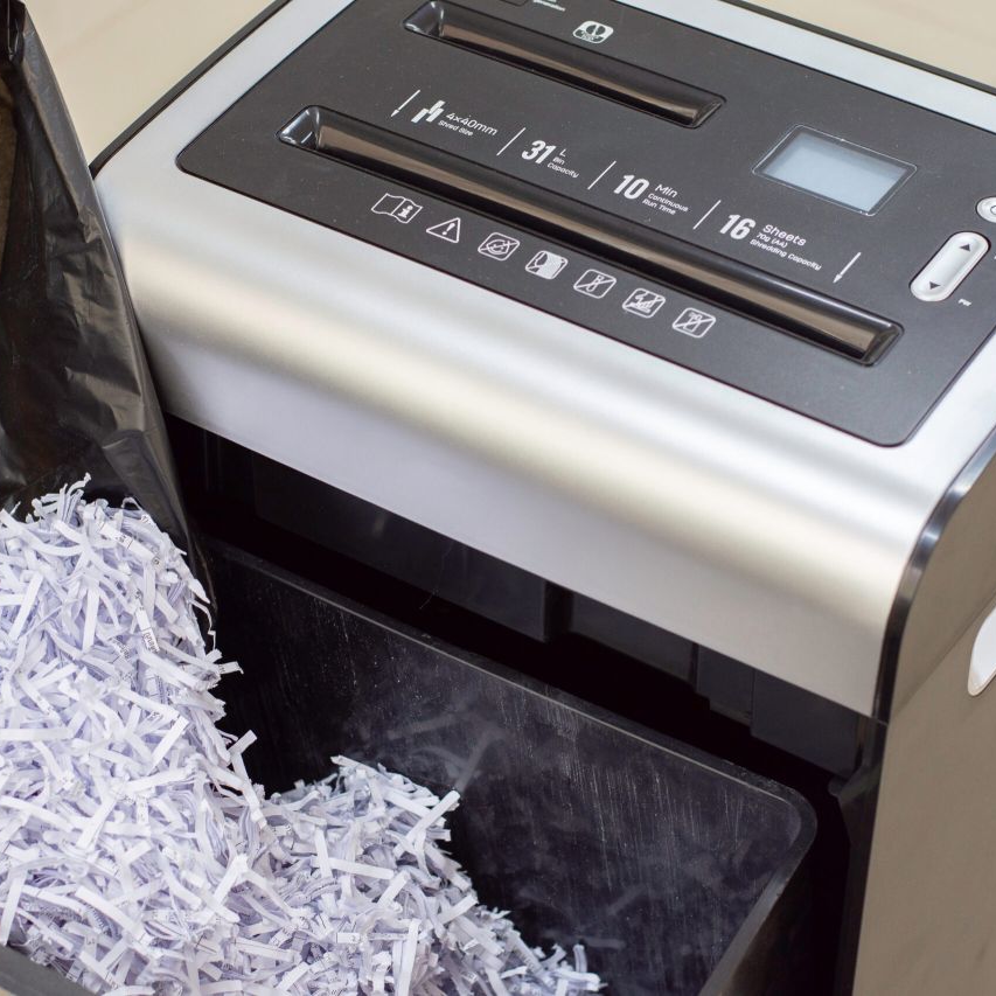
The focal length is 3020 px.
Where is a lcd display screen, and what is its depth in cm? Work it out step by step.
Position in the image: (835, 169)
Opposite edges: (768, 154), (900, 182)
Apparent span = √((900 − 768)² + (182 − 154)²) = 135 px
True span ≈ 4.7 cm
Depth = focal length × true span / apparent span = 3020 × 4.7 / 135 = 105.1 cm
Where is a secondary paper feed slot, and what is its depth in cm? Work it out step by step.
Position in the image: (594, 234)
Opposite edges: (293, 122), (885, 341)
Apparent span = √((885 − 293)² + (341 − 122)²) = 631 px
True span ≈ 21.8 cm
Depth = focal length × true span / apparent span = 3020 × 21.8 / 631 = 104.3 cm
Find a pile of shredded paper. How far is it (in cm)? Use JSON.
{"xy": [141, 786], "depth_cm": 103.1}
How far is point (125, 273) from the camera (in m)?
1.07
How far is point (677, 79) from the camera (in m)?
1.10
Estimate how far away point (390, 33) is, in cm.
113.3
